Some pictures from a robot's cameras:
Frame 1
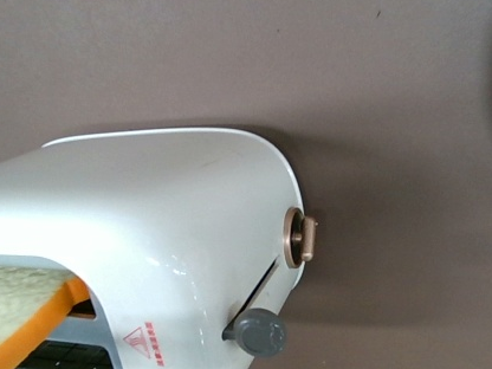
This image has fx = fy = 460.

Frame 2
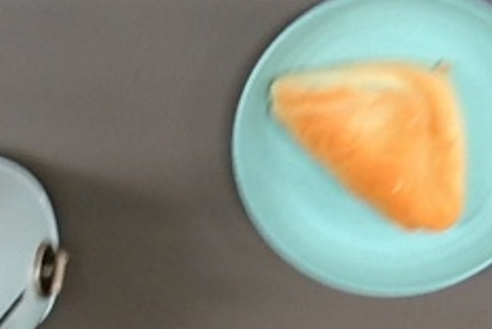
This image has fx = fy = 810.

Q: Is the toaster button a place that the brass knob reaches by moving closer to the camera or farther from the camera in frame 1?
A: Closer.
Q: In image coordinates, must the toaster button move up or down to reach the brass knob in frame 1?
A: Up.
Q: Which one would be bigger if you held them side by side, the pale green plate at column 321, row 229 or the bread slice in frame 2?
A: The pale green plate.
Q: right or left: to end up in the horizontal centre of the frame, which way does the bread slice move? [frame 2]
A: Left.
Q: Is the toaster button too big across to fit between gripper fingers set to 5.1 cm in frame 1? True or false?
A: False.
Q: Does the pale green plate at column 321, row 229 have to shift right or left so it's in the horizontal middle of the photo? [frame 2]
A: Left.
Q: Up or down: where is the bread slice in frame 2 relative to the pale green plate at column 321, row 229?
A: Up.
